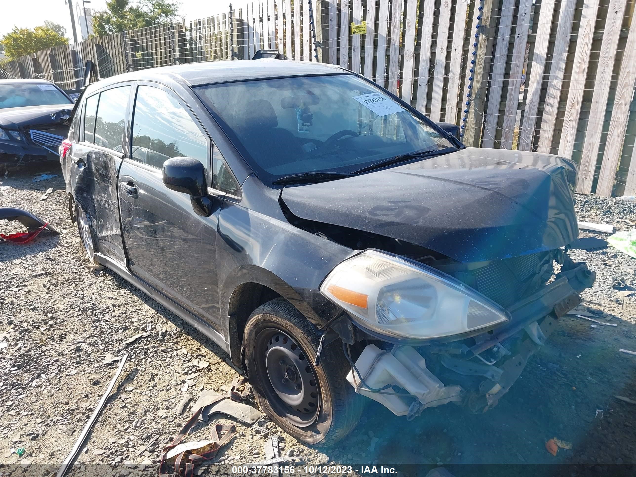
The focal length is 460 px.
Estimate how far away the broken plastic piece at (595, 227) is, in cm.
471.9
